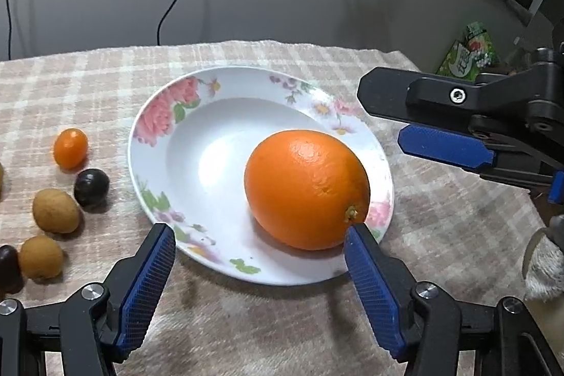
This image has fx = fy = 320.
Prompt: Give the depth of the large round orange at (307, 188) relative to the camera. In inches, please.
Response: 5.6

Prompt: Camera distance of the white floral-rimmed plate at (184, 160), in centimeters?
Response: 20.7

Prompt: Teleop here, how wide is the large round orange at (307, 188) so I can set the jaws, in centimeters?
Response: 6.5

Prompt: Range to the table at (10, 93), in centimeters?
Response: 21.9

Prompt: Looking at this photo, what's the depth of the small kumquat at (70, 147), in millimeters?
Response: 182

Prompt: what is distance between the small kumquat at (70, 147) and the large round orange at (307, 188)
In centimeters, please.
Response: 15.4

